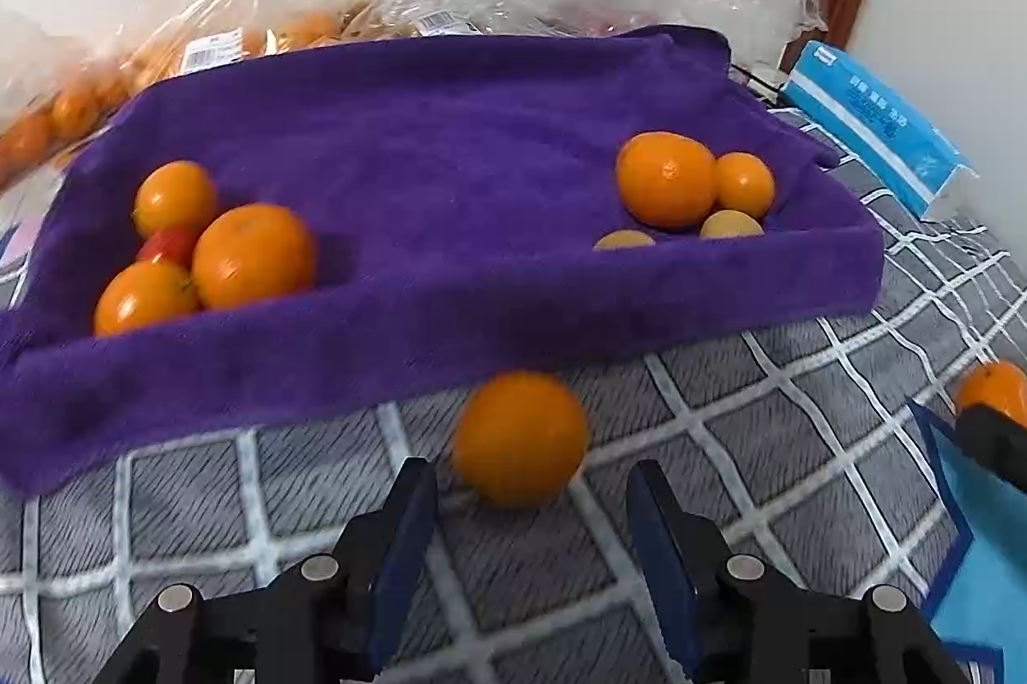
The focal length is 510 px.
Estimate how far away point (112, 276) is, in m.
0.135
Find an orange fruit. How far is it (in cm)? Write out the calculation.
Location: (523, 434)
Endpoints: (478, 493), (561, 383)
Size in the image = √((561 - 478)² + (493 - 383)²) = 138 px
Real size ≈ 3.2 cm
Depth = focal length · real size / size in the image = 510 · 3.2 / 138 = 11.8 cm
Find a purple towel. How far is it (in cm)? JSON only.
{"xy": [446, 171], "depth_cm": 21.1}
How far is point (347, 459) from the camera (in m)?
0.125
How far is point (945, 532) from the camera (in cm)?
12.4
